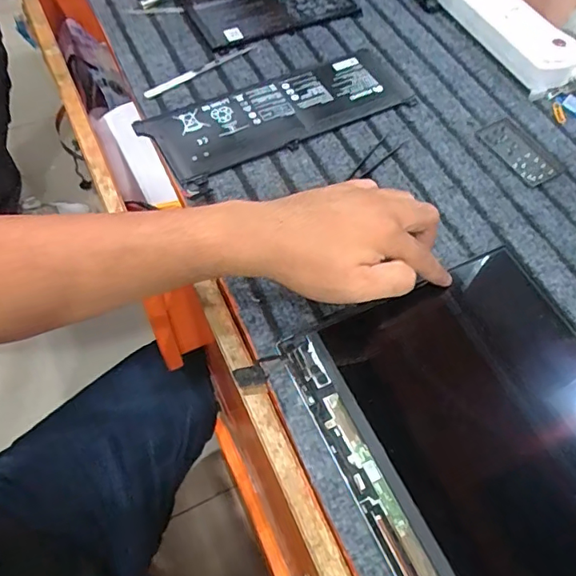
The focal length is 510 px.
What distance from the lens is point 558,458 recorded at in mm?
819

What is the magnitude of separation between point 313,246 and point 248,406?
0.123 meters

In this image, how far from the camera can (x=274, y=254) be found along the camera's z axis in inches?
12.77

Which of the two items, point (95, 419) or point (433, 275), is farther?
point (95, 419)

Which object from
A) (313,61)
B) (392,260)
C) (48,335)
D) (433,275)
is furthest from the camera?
(48,335)

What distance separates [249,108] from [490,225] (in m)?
0.252

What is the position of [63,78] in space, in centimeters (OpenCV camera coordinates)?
(-23.1, -21.7, 53.1)

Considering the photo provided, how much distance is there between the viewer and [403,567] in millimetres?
309

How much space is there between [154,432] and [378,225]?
0.388 metres

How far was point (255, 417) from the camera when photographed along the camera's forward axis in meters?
0.358

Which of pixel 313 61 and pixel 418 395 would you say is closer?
pixel 313 61

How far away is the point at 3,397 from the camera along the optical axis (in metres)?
1.147

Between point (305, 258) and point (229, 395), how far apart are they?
0.966 ft

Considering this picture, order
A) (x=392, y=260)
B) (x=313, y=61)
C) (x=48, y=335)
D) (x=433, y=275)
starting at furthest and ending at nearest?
(x=48, y=335)
(x=313, y=61)
(x=433, y=275)
(x=392, y=260)

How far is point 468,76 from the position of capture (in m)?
0.555

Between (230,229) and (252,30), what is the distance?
34.9cm

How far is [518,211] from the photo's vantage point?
458 mm

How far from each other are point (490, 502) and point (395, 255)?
697mm

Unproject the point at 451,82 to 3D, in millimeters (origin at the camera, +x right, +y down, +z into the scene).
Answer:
(174, -219, 546)

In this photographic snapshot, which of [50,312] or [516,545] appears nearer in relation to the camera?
[50,312]

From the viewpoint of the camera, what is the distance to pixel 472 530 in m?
0.869

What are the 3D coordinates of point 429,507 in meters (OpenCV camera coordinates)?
(0.246, 0.382, 0.895)

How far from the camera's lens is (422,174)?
478 mm
